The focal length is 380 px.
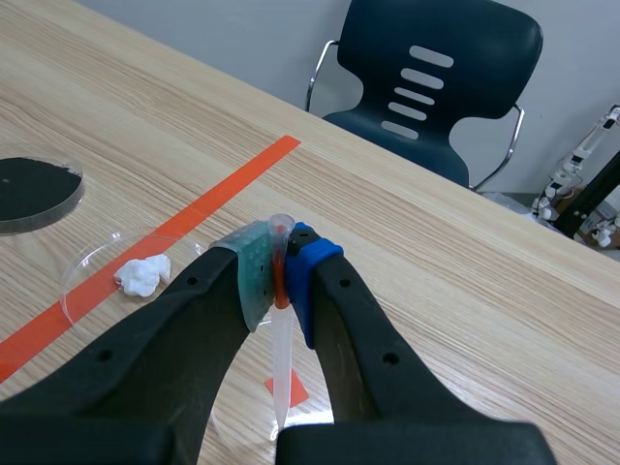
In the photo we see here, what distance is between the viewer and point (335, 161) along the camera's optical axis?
15.69 inches

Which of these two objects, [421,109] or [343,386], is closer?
[343,386]

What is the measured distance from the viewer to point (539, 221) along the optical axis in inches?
57.13

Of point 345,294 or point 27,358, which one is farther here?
point 27,358

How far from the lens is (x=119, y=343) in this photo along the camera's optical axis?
66 mm

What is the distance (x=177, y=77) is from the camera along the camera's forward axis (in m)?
0.444

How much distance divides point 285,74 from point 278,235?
106.3 cm

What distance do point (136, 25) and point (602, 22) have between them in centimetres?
130.6

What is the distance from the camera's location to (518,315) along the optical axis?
12.13 inches

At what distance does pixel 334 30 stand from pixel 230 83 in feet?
2.140

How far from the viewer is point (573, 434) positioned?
0.809ft

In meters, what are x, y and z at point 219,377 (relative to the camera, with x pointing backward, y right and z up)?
(-0.094, -0.024, -0.036)

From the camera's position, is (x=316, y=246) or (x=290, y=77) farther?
(x=290, y=77)

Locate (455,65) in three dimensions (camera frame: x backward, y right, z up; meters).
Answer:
(-0.886, 0.330, 0.390)

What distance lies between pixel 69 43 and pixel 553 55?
1.307 m

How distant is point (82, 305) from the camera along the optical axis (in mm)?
231

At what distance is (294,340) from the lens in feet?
0.809

